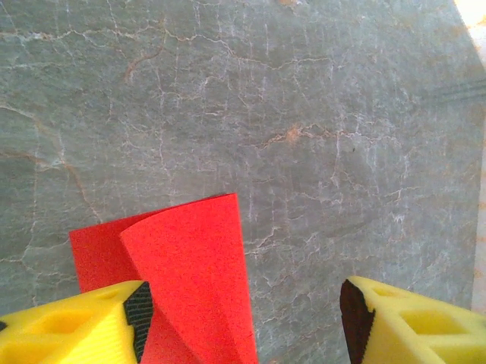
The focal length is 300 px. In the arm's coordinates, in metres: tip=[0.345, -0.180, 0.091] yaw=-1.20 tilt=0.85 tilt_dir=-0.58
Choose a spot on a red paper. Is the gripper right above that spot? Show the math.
Red paper: pixel (184, 248)
Spot straight below the gripper: (141, 252)
Error right in the picture: about 0.024 m
Error up in the picture: about -0.002 m
Picture right, in the arm's axes = (cos(yaw), sin(yaw)) = (cos(-1.20), sin(-1.20)) = (0.362, -0.932)
Picture up, in the arm's axes = (-sin(yaw), cos(yaw)) = (0.932, 0.362)
Move = error right * picture right + error up * picture up = 0.024 * (0.362, -0.932) + (-0.002) * (0.932, 0.362) = (0.007, -0.023) m
Goal = tip + move = (0.345, -0.180) + (0.007, -0.023) = (0.352, -0.203) m
Length of the move = sqrt(0.007^2 + (-0.023)^2) = 0.024 m
Lined up (within 0.02 m)? 0.024 >= 0.02, so no
